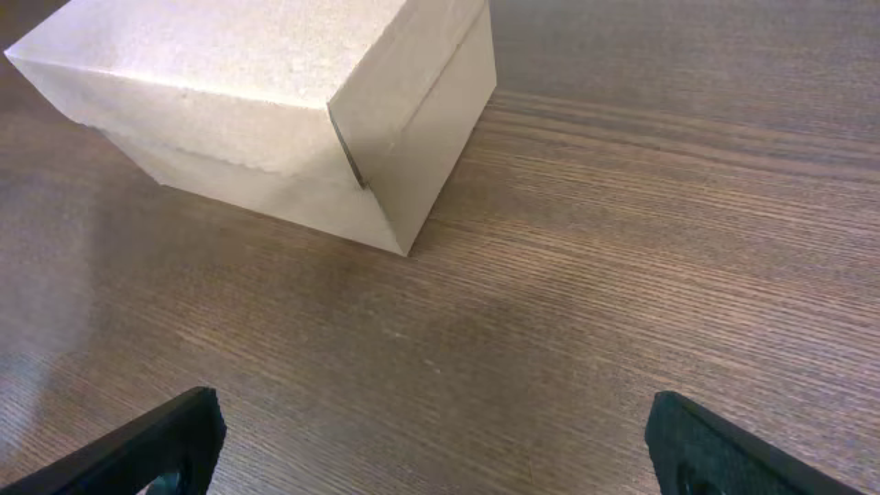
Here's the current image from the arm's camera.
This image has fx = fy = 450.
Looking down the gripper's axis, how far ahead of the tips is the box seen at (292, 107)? 87 millimeters
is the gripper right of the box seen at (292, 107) yes
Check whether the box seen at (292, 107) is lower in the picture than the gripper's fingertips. no
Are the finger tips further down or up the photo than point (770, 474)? up
